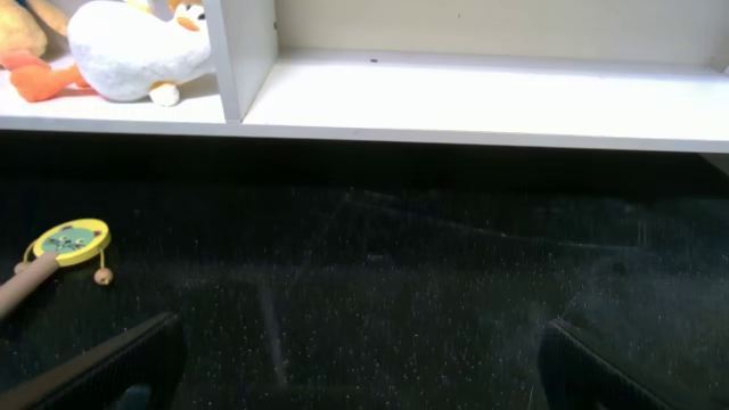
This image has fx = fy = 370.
How far is the wooden handle located at (24, 283) beyond where the jaws currently end, along the gripper axis? (in mm) Tell me briefly.
Still 123 mm.
How far is the rattle beyond where the jaws currently end, along the gripper axis? (in mm) Tell me briefly.
Still 169 mm.
Tell me the sideways distance I'd have to cover to line up with the wooden handle located at (24, 283). (in mm) Tell me briefly.
Estimate: 236 mm left.
The rattle: left or right of the hand? Tell me briefly.
My answer: left.
